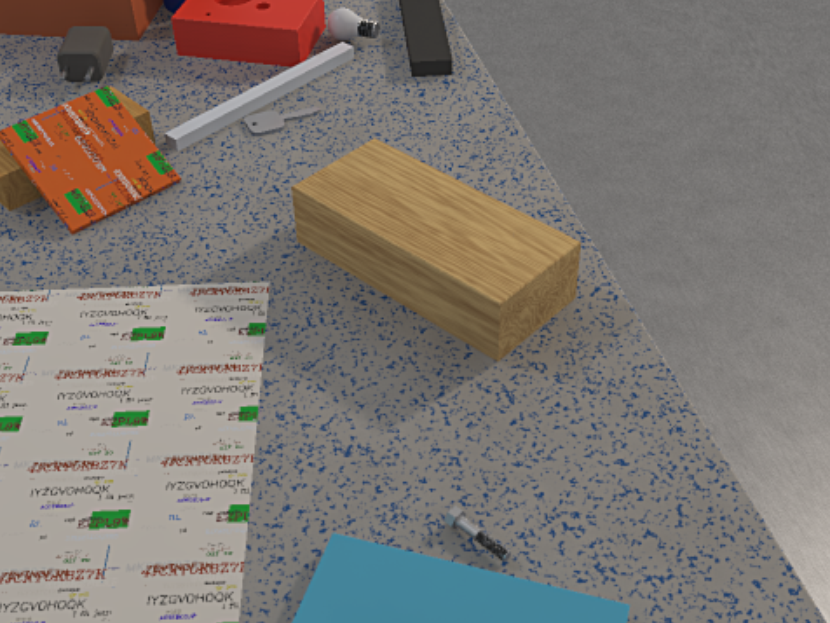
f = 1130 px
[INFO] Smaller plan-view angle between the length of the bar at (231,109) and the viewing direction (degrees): 43
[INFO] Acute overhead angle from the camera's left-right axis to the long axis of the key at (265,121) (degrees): 25
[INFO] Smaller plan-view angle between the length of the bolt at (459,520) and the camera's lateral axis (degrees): 45
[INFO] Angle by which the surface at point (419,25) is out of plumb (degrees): 90
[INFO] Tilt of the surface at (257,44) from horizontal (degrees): 90
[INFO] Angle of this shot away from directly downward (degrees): 49
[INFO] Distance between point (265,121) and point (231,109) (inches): 1
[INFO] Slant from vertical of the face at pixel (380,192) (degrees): 90
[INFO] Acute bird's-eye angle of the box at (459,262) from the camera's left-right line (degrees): 43
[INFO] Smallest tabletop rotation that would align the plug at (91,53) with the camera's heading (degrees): 1
